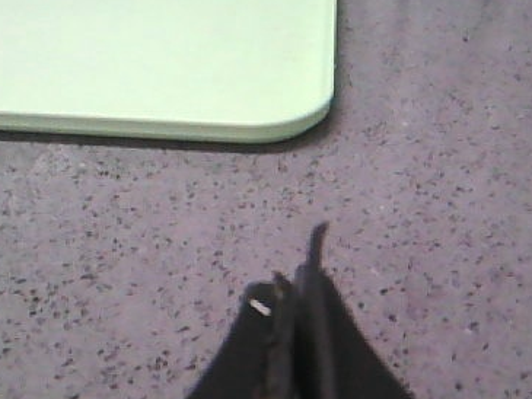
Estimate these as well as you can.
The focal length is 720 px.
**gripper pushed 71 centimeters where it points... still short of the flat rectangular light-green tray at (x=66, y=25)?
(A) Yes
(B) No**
(B) No

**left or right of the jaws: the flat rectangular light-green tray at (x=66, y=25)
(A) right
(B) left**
(B) left

